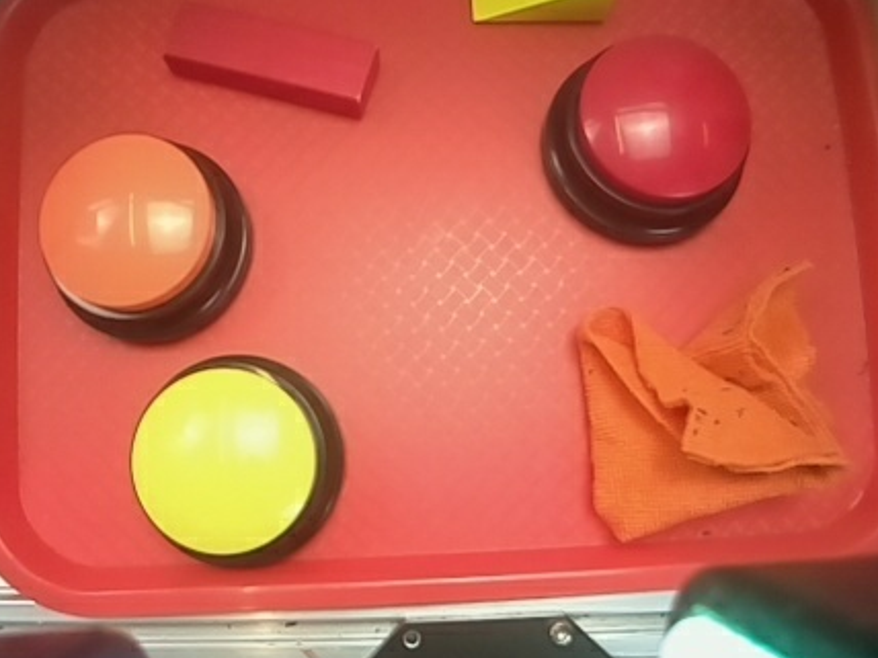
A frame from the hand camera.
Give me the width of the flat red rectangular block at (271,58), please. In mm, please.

approx. 34mm

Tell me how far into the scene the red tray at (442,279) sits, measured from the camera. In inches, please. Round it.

approx. 12in

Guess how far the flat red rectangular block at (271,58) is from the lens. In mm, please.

approx. 297mm

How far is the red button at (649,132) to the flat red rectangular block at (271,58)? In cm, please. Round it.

approx. 17cm

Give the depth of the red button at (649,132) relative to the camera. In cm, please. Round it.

approx. 27cm

